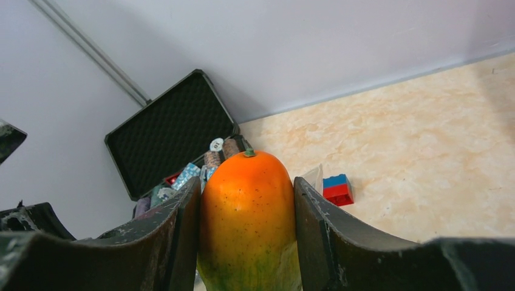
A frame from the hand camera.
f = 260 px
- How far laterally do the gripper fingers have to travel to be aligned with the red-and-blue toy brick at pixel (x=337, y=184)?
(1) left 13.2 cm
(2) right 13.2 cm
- 2
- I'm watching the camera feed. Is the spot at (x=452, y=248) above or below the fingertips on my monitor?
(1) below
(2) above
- 1
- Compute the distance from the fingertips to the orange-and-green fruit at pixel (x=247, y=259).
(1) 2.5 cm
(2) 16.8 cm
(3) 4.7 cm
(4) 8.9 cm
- 3
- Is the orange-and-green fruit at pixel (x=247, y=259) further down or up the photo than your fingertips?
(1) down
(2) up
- 1
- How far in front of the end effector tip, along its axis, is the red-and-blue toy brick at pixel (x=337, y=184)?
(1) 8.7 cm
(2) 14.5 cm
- 2
